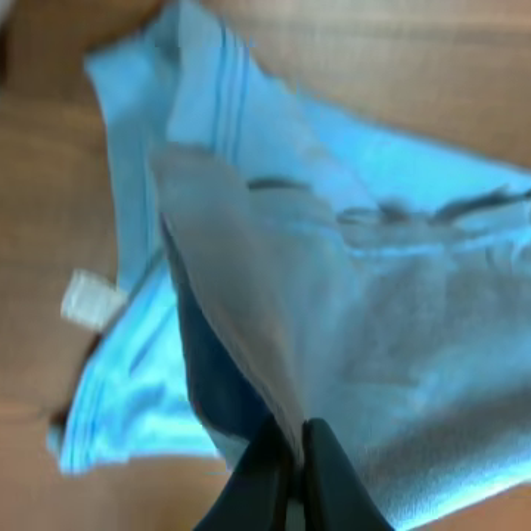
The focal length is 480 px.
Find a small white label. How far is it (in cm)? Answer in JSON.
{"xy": [95, 300], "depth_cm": 23.1}
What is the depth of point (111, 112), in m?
0.190
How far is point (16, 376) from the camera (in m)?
0.245
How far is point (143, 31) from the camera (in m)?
0.180
